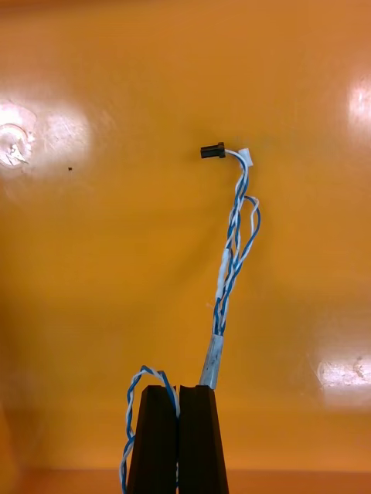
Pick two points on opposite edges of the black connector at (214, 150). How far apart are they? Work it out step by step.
True size ≈ 1.1 cm
Endpoints: (200, 151), (224, 150)
Apparent size = √((224 - 200)² + (151 - 150)²) = 24 px
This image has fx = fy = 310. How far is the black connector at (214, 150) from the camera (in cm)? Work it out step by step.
Distance = focal length × true size / apparent size = 310 × 1.1 / 24 = 14.2 cm
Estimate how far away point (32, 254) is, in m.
0.163
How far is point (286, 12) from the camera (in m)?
0.124
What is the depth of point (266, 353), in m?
0.170
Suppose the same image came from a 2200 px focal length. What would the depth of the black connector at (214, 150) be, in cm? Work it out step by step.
Distance = focal length × true size / apparent size = 2200 × 1.1 / 24 = 100.8 cm
